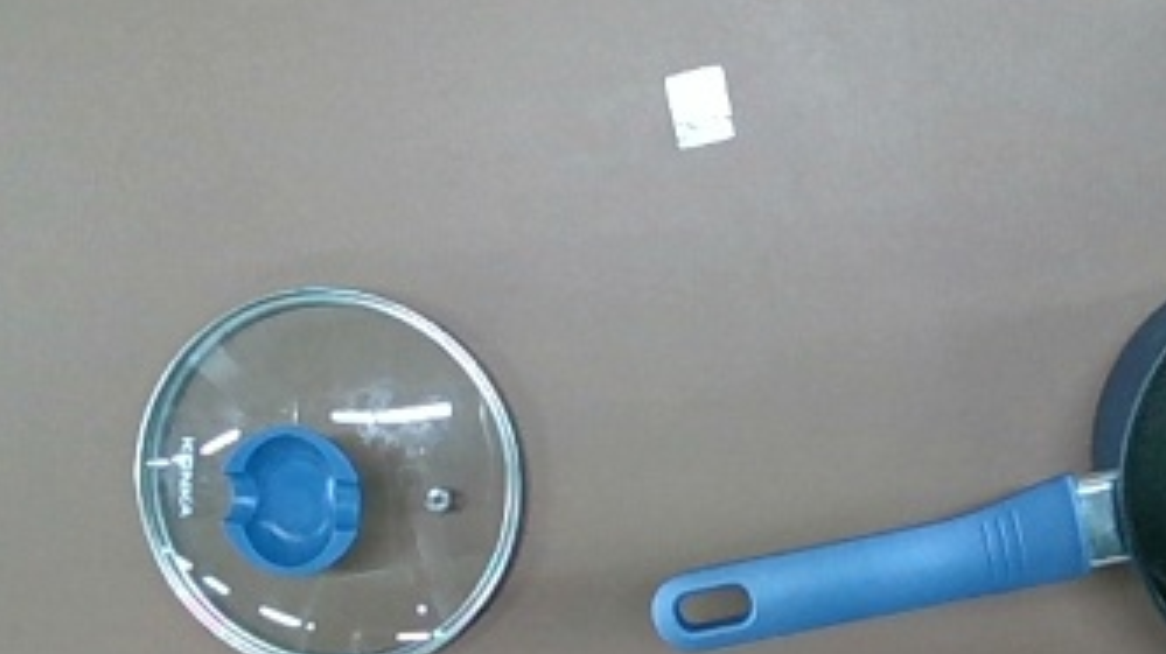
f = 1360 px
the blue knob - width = 5.0 cm
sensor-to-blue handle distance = 49.1 cm
